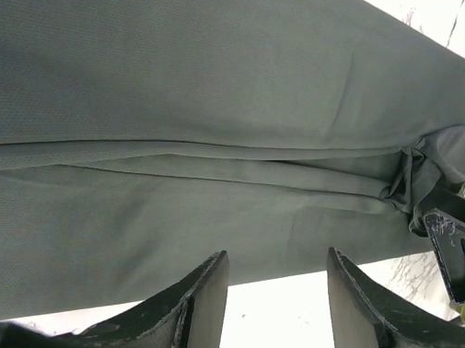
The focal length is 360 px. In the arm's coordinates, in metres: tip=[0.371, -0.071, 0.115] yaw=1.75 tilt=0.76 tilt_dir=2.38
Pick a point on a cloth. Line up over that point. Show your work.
Cloth: at (165, 127)
Spot straight below the gripper: (177, 184)
Offset right in the image ≈ -0.002 m
Offset up in the image ≈ 0.035 m
Image right, in the arm's axes = (cos(yaw), sin(yaw)) = (cos(1.75), sin(1.75)) = (-0.178, 0.984)
Image up, in the arm's axes = (-sin(yaw), cos(yaw)) = (-0.984, -0.178)
Move = offset right * image right + offset up * image up = -0.002 * (-0.178, 0.984) + 0.035 * (-0.984, -0.178) = (-0.034, -0.008) m
New position = tip + move = (0.371, -0.071) + (-0.034, -0.008) = (0.337, -0.079) m
Length of the move = sqrt((-0.034)^2 + (-0.008)^2) = 0.035 m
Lined up before the move (within 0.02 m)? 0.035 >= 0.02, so no
